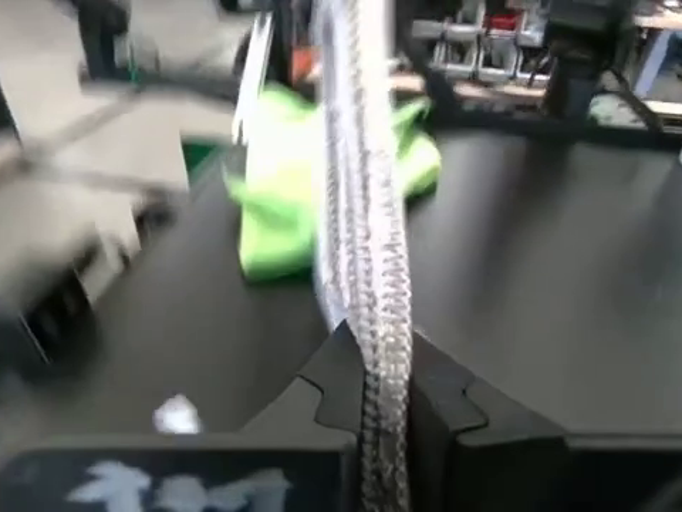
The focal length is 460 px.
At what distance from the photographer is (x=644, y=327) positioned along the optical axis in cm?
29.9

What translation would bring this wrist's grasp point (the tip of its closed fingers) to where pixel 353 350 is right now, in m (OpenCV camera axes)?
(-0.005, -0.002, -0.024)

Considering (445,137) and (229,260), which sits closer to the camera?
(229,260)

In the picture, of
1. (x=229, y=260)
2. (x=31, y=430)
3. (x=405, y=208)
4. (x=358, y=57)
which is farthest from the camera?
(x=405, y=208)

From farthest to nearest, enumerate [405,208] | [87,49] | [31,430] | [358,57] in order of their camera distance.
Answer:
[87,49]
[405,208]
[31,430]
[358,57]

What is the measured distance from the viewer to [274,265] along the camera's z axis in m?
0.315

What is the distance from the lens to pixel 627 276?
339 mm

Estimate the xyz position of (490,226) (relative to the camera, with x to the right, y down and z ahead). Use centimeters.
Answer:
(12.2, -2.4, 38.0)

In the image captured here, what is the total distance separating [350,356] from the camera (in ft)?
0.272

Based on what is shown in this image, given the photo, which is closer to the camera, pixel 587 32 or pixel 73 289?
pixel 73 289

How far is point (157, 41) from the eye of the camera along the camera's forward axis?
64.1 cm

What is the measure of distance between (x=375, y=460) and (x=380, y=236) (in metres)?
0.044

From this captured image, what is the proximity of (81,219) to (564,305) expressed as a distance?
188.4 cm

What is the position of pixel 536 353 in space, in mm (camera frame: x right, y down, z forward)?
(115, 58, 276)

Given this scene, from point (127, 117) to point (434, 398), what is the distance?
292.2 centimetres

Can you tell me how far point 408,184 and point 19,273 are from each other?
0.289 metres

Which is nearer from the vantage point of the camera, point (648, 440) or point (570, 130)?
point (648, 440)

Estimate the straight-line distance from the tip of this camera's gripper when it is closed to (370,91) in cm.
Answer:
5.9

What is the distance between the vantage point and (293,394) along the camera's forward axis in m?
0.068

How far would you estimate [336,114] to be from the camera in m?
0.116

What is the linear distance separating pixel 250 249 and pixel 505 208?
225 mm

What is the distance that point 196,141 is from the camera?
829 mm

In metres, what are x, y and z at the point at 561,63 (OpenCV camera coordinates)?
(0.249, -0.217, 0.528)

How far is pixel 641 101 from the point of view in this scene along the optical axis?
54.6 cm

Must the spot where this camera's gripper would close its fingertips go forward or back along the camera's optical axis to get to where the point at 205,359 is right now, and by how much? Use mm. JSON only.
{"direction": "forward", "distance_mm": 149}

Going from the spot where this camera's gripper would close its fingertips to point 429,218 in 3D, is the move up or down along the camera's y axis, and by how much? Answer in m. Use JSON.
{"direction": "up", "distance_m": 0.050}

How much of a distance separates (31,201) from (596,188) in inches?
82.27
